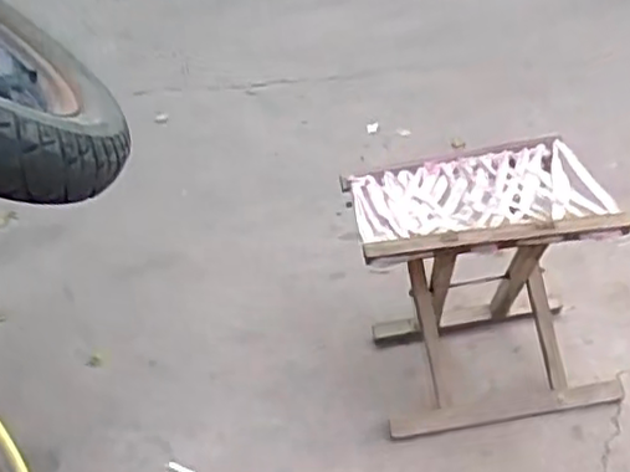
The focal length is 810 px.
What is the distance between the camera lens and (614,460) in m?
1.027

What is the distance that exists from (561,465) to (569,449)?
35 mm

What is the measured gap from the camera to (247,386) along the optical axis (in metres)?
1.223

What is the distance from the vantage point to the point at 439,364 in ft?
3.917

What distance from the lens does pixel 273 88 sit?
2.377 m

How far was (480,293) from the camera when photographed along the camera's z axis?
1.230 metres

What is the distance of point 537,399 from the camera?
3.684 feet

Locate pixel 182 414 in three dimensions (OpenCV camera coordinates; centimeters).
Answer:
(-19.6, 26.3, 119.3)

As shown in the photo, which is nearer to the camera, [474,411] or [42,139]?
[42,139]

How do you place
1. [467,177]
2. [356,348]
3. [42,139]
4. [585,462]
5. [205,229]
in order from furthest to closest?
[205,229]
[356,348]
[467,177]
[585,462]
[42,139]

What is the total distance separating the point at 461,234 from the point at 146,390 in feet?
1.860

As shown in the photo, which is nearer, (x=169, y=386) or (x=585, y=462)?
(x=585, y=462)

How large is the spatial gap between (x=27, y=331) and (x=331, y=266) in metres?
0.556

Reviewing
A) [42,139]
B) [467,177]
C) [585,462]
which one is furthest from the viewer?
[467,177]

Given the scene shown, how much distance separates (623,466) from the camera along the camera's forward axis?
3.325ft

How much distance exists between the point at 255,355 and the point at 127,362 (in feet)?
0.696

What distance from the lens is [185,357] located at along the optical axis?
1.289 meters

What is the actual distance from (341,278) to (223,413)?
15.13 inches

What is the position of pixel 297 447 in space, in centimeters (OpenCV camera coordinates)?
(-2.4, 29.0, 110.9)

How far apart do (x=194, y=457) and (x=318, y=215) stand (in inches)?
28.94

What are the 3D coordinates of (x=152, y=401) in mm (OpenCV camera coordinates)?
(-246, 250, 1220)

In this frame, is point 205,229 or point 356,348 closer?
point 356,348

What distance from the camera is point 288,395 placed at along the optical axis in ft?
3.917
